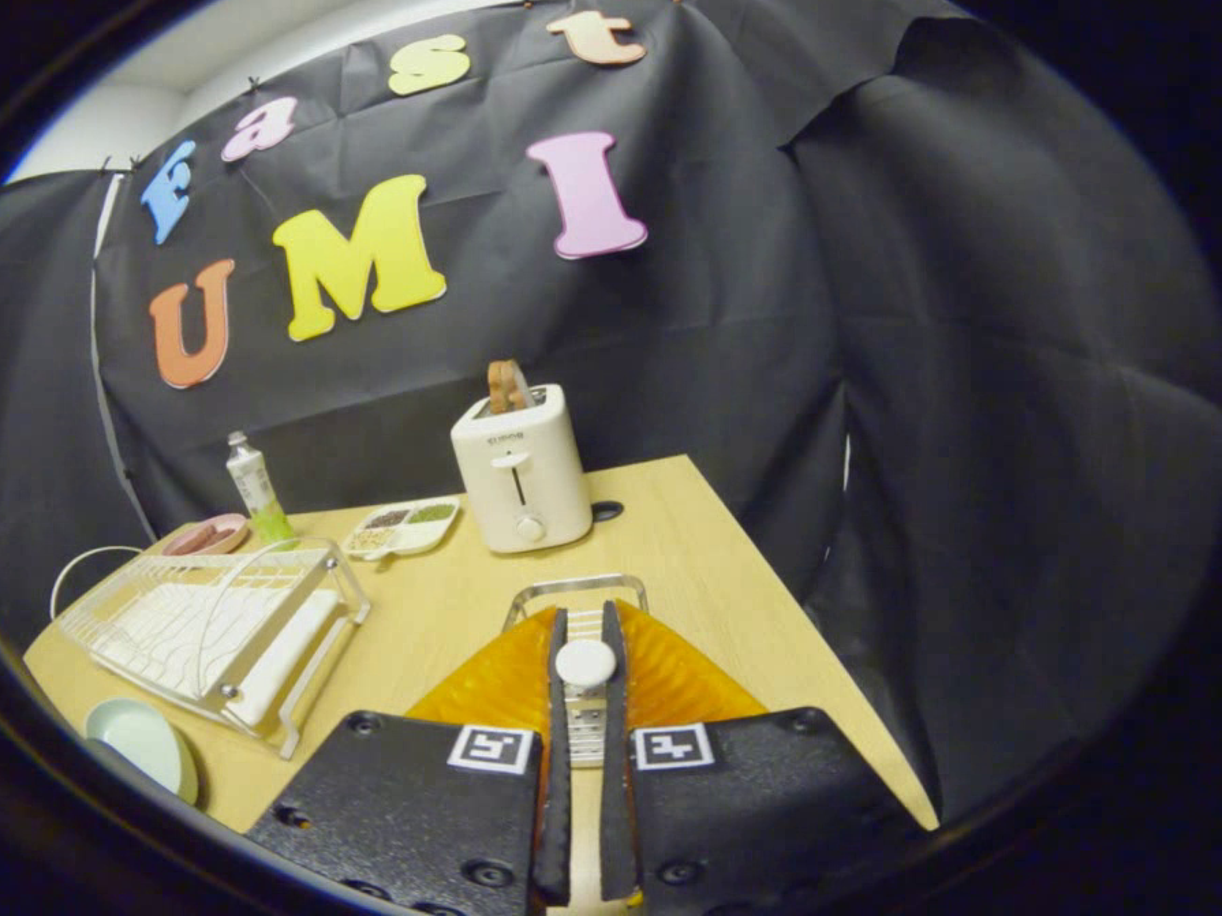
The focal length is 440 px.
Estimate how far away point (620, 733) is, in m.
0.069
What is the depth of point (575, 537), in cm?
43.2
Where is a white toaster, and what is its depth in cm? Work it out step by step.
Location: (526, 483)
Opposite edges: (465, 487), (578, 456)
Size in pixels = sqrt((578 - 465)^2 + (487 - 456)^2) = 117 px
True size ≈ 11.6 cm
Distance from the camera = focal length * true size / size in pixels = 440 * 11.6 / 117 = 43.6 cm
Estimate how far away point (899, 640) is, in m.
0.552
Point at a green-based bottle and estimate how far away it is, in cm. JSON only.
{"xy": [246, 467], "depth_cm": 48.8}
